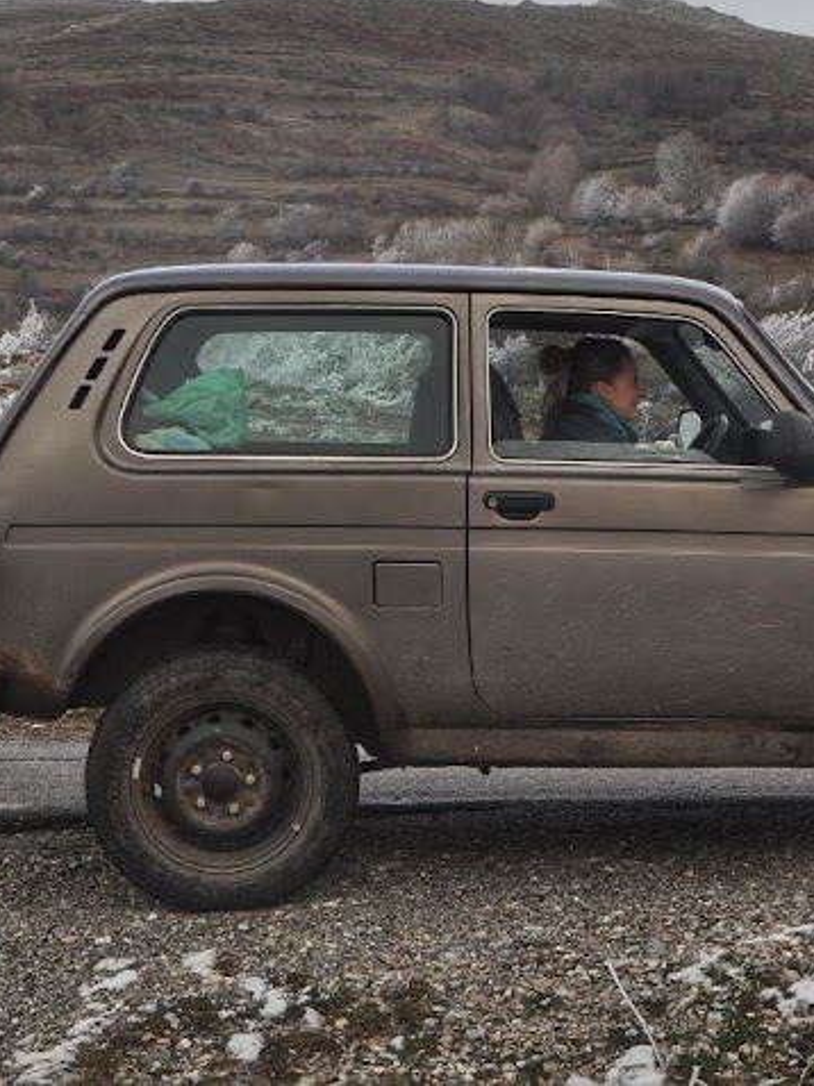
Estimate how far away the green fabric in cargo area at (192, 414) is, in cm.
579.7
